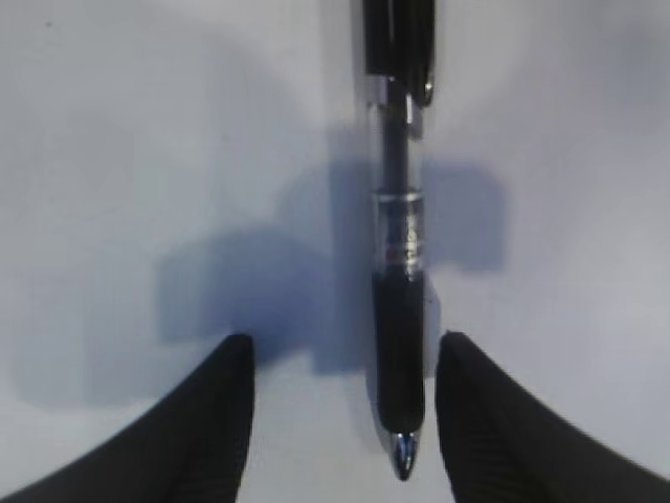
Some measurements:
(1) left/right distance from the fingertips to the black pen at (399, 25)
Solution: For the black pen at (399, 25): 10 millimeters to the right.
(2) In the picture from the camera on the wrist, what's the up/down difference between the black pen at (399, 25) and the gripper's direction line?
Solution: That's 75 millimeters up, gripper frame.
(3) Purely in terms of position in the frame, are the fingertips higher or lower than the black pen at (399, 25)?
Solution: In the frame, the fingertips appear lower than the black pen at (399, 25).
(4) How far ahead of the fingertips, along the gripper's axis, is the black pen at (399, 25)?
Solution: The black pen at (399, 25) is 5 millimeters ahead.
